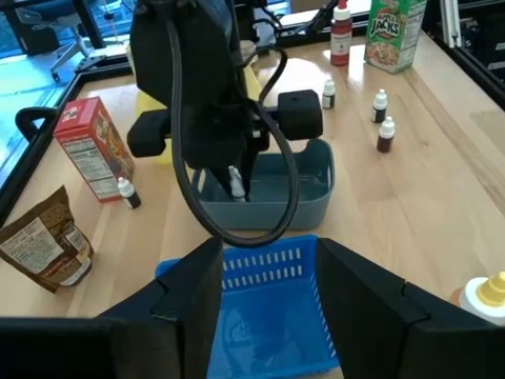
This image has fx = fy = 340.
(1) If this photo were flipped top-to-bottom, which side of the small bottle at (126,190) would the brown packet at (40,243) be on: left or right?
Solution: Left.
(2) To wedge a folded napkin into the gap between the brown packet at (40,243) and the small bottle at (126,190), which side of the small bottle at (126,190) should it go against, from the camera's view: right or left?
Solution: Left.
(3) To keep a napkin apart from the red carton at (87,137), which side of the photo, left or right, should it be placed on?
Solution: Right.
